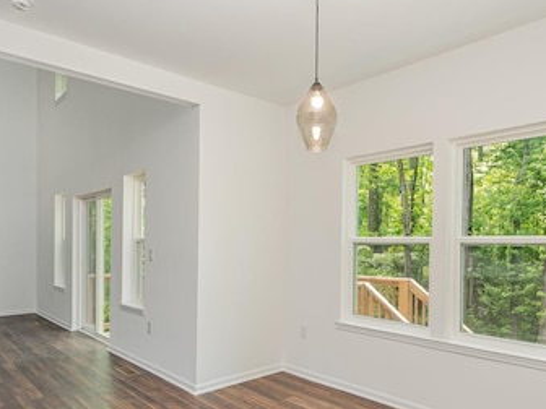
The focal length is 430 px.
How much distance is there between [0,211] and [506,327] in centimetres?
778

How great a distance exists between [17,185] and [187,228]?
17.3 ft

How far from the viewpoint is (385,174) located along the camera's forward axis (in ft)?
11.9

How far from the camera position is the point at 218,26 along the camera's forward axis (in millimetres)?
2875

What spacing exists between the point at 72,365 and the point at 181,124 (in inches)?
110

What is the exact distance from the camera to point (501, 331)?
278 cm

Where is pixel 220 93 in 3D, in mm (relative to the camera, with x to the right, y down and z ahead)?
(-470, -980, 3991)

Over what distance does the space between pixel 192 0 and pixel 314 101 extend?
3.32ft

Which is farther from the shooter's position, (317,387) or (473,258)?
(317,387)

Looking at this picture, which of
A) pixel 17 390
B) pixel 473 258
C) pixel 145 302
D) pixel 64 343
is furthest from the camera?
pixel 64 343

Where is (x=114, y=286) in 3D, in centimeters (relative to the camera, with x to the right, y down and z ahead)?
(-188, 100, 503)

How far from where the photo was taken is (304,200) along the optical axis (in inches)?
165

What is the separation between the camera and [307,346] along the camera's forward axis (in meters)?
3.98

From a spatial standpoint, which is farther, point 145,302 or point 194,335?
point 145,302

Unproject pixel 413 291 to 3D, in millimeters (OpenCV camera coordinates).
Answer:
(1125, 706, 3311)

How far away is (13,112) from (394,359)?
24.7 ft

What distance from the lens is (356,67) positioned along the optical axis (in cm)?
346

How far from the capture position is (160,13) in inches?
108

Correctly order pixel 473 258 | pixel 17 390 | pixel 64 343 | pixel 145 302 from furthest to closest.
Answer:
pixel 64 343 > pixel 145 302 > pixel 17 390 > pixel 473 258

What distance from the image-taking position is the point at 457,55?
10.1ft

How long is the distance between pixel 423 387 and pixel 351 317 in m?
0.88

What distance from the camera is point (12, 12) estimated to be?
274 cm

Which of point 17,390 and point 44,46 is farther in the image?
point 17,390
